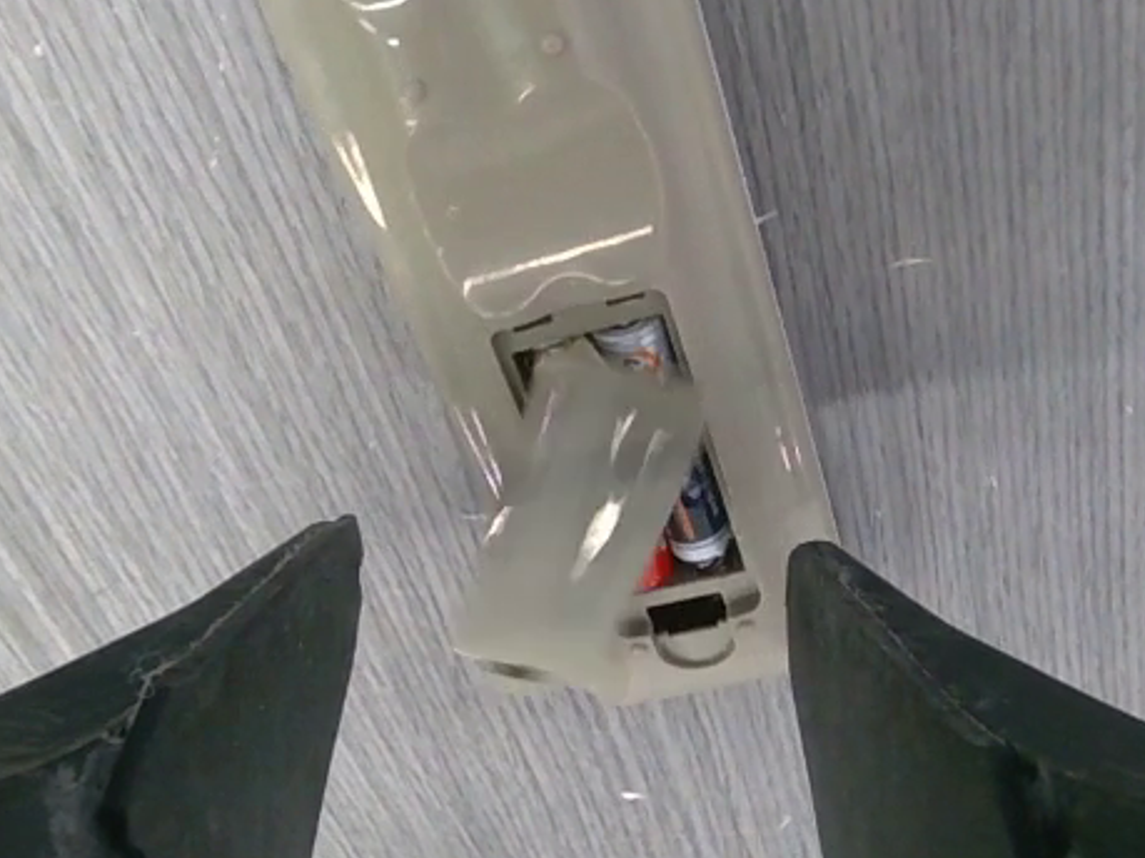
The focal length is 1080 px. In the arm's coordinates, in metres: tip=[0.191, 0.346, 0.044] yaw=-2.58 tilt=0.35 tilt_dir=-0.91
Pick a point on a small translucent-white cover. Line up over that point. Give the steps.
Small translucent-white cover: at (560, 522)
Going straight down, the gripper lands at: (567, 552)
Error right in the picture ~ -0.001 m
Error up in the picture ~ 0.003 m
Picture right, in the arm's axes = (cos(yaw), sin(yaw)) = (cos(-2.58), sin(-2.58)) = (-0.846, -0.533)
Picture up, in the arm's axes = (-sin(yaw), cos(yaw)) = (0.533, -0.846)
Move = error right * picture right + error up * picture up = -0.001 * (-0.846, -0.533) + 0.003 * (0.533, -0.846) = (0.002, -0.002) m
New position = tip + move = (0.191, 0.346) + (0.002, -0.002) = (0.193, 0.344) m
Length of the move = sqrt(0.002**2 + (-0.002)**2) = 0.003 m
Lined up to begin with (within 0.02 m)? 0.003 < 0.02, so yes
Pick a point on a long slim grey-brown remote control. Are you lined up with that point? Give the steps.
Long slim grey-brown remote control: at (525, 101)
Going straight down, the gripper lands at: (567, 552)
Error right in the picture ~ -0.005 m
Error up in the picture ~ 0.060 m
Picture right, in the arm's axes = (cos(yaw), sin(yaw)) = (cos(-2.58), sin(-2.58)) = (-0.846, -0.533)
Picture up, in the arm's axes = (-sin(yaw), cos(yaw)) = (0.533, -0.846)
Move = error right * picture right + error up * picture up = -0.005 * (-0.846, -0.533) + 0.060 * (0.533, -0.846) = (0.036, -0.048) m
New position = tip + move = (0.191, 0.346) + (0.036, -0.048) = (0.227, 0.298) m
Length of the move = sqrt(0.036**2 + (-0.048)**2) = 0.060 m
Lined up (within 0.02 m)? 0.060 >= 0.02, so no
